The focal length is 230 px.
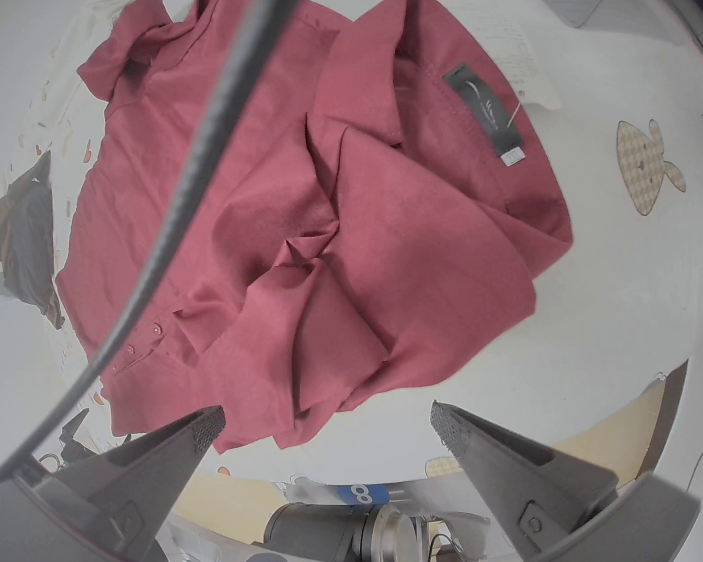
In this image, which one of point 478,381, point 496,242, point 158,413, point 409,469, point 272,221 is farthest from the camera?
point 158,413

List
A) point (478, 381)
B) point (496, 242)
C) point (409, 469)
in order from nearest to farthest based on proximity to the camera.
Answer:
point (496, 242) < point (478, 381) < point (409, 469)

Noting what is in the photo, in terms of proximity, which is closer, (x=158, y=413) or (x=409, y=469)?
(x=409, y=469)

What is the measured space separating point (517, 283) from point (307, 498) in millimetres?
521

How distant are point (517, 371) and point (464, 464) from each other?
0.085m

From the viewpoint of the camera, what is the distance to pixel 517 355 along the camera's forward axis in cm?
12.1

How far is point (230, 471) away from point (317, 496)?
21.5cm

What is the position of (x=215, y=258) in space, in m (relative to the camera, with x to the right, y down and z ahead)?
(-0.070, -0.013, 0.108)

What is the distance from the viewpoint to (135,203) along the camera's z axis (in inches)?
6.57

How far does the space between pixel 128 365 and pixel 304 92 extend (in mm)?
348

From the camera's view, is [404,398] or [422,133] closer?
[422,133]

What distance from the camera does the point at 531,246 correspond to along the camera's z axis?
84mm

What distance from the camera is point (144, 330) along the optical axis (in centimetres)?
19.5

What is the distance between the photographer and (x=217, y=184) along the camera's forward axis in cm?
13.8

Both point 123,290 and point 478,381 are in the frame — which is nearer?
point 478,381

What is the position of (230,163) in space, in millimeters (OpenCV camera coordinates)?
(-78, -79, 132)

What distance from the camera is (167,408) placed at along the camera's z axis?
0.625ft

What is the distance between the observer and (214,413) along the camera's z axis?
7.3cm

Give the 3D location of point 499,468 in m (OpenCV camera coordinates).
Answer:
(0.045, 0.052, 0.048)

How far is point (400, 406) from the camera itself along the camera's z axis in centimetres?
14.4

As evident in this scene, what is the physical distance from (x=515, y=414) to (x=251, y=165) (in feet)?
0.783

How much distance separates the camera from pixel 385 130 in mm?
98

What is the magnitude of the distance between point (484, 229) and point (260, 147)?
0.131 meters
